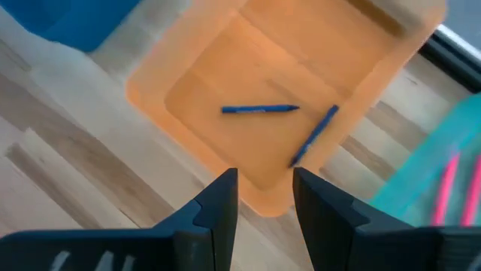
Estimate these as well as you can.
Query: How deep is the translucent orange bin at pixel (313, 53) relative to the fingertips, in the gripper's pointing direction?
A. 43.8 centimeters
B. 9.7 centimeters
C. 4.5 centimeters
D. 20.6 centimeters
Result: D.
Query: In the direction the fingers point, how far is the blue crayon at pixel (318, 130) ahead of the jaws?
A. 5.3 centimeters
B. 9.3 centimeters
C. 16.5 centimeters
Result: C.
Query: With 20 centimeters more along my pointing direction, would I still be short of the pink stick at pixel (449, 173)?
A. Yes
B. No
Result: B.
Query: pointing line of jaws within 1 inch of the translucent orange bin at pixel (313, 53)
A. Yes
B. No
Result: B.
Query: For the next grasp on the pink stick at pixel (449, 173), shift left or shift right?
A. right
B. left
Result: A.
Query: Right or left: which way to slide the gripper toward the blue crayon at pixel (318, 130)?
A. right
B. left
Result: A.
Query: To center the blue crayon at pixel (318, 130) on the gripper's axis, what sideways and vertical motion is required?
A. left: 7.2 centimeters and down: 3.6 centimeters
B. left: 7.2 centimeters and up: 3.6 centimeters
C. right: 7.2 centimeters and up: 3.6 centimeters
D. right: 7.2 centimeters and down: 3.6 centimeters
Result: D.
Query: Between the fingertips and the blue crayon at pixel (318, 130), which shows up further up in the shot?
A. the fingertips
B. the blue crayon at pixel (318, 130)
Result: B.
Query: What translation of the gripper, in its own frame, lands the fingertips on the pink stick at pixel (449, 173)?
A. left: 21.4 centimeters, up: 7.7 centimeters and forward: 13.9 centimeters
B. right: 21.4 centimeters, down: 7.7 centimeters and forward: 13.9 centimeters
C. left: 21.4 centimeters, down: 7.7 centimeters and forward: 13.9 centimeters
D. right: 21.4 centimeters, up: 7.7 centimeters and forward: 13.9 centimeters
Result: B.
